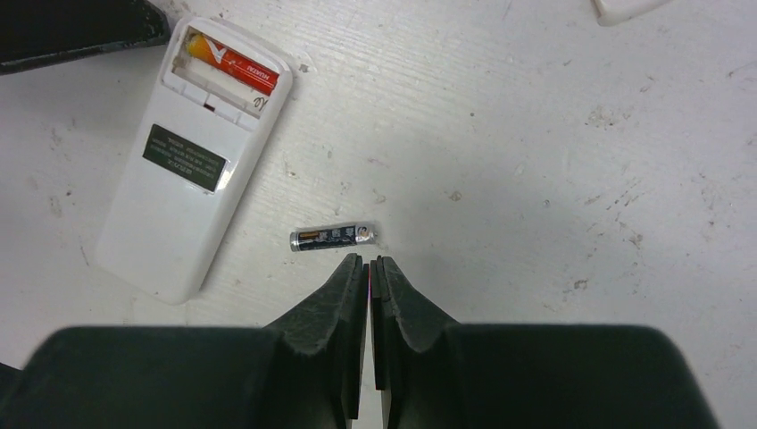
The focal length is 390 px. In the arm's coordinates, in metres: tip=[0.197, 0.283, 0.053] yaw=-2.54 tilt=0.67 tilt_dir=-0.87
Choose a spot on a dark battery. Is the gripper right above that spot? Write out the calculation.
Dark battery: at (348, 234)
Going straight down, the gripper lands at: (376, 231)
Gap right in the picture ≈ -0.014 m
Gap up in the picture ≈ 0.000 m
Picture right, in the arm's axes = (cos(yaw), sin(yaw)) = (cos(-2.54), sin(-2.54)) = (-0.824, -0.566)
Picture up, in the arm's axes = (-sin(yaw), cos(yaw)) = (0.566, -0.824)
Move = gap right × picture right + gap up × picture up = -0.014 × (-0.824, -0.566) + 0.000 × (0.566, -0.824) = (0.012, 0.008) m
New position = tip + move = (0.197, 0.283) + (0.012, 0.008) = (0.209, 0.291) m
Length of the move = √(0.012² + 0.008²) = 0.014 m
Lined up (within 0.02 m)? 0.014 < 0.02, so yes
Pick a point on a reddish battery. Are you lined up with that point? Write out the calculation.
Reddish battery: at (206, 49)
Going straight down, the gripper lands at: (376, 231)
Gap right in the picture ≈ -0.075 m
Gap up in the picture ≈ 0.084 m
Picture right, in the arm's axes = (cos(yaw), sin(yaw)) = (cos(-2.54), sin(-2.54)) = (-0.824, -0.566)
Picture up, in the arm's axes = (-sin(yaw), cos(yaw)) = (0.566, -0.824)
Move = gap right × picture right + gap up × picture up = -0.075 × (-0.824, -0.566) + 0.084 × (0.566, -0.824) = (0.109, -0.027) m
New position = tip + move = (0.197, 0.283) + (0.109, -0.027) = (0.306, 0.256) m
Length of the move = √(0.109² + (-0.027)²) = 0.112 m
Lined up (within 0.02 m)? 0.112 ≥ 0.02, so no
